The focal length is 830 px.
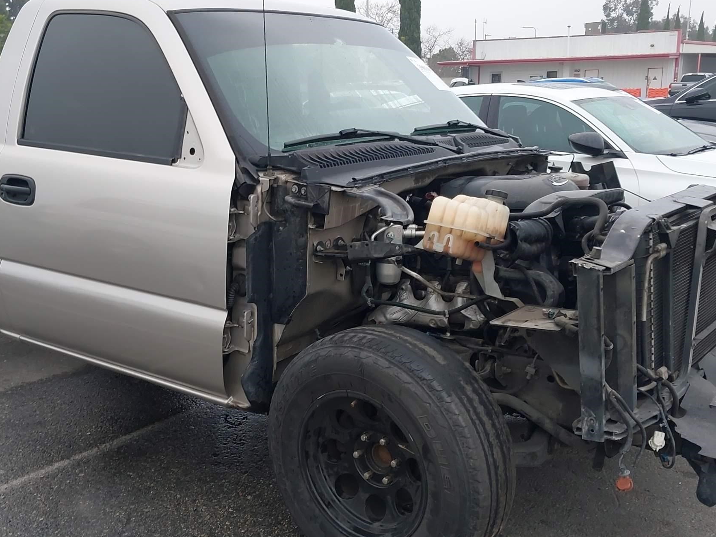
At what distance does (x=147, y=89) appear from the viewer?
11.5ft

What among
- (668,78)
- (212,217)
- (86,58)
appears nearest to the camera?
(212,217)

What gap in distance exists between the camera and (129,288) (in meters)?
3.50

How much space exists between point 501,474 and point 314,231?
43.3 inches

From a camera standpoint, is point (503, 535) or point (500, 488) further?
point (503, 535)

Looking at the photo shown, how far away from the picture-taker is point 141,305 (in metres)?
3.46

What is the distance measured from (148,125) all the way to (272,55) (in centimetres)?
64

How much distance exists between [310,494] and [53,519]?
119 cm

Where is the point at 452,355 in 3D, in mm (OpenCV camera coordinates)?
(323, 301, 2900)

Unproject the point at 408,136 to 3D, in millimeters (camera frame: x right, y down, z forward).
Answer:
(218, -584, 3731)

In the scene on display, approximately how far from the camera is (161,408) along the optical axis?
15.2 feet

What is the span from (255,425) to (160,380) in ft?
3.28

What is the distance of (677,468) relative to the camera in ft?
13.4

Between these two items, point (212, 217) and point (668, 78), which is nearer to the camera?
point (212, 217)

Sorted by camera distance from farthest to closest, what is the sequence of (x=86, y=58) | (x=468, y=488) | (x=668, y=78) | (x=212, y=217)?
(x=668, y=78) → (x=86, y=58) → (x=212, y=217) → (x=468, y=488)

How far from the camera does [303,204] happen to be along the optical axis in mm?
3048

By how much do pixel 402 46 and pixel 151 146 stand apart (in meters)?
1.68

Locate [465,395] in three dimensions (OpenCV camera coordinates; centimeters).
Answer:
(35, 42, 276)

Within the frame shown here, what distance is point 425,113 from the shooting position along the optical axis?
13.5 ft

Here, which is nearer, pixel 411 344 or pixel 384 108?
pixel 411 344

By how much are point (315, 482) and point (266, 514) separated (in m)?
0.54

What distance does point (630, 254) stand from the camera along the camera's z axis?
108 inches

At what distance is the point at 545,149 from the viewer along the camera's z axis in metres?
7.26
